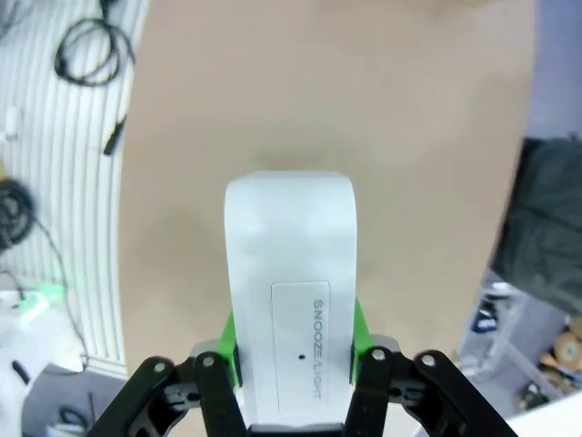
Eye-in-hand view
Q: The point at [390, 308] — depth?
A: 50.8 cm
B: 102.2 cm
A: A: 50.8 cm
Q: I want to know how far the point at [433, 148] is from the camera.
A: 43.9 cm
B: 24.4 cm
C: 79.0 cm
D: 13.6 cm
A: A: 43.9 cm
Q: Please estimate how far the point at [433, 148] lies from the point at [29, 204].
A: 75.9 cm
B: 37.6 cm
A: A: 75.9 cm
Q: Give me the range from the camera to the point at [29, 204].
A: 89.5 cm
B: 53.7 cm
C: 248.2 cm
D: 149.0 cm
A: B: 53.7 cm
